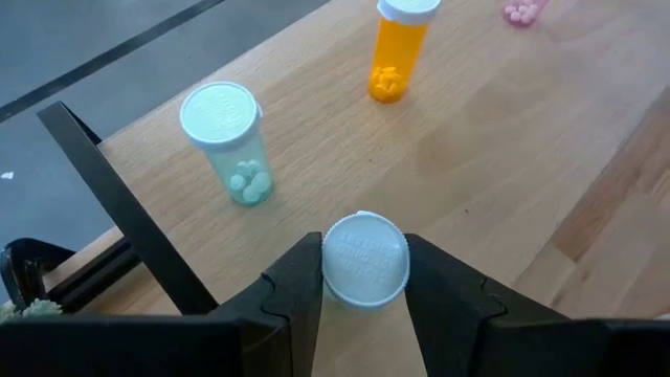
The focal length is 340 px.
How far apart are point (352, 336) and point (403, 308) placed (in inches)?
1.02

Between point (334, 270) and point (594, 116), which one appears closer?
point (334, 270)

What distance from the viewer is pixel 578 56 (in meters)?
0.22

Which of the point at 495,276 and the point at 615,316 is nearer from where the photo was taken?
the point at 495,276

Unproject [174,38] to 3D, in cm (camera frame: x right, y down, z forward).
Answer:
(-74.5, -69.9, 153.8)

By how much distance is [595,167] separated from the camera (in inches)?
7.26

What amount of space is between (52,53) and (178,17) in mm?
559

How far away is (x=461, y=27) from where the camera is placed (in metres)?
0.22

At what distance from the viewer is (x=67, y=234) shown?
1155mm

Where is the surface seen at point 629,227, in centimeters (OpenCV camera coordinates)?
(28.8, 3.6, 33.0)

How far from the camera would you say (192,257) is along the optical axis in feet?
0.51

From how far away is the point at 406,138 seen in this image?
0.19 meters

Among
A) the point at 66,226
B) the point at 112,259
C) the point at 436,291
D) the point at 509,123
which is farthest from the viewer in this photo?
the point at 66,226

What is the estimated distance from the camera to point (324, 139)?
185mm

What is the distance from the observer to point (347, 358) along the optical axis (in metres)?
0.14

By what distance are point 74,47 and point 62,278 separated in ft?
5.59

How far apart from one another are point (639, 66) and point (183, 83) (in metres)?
1.53

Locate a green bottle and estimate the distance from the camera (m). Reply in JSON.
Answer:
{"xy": [232, 136], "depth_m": 0.112}
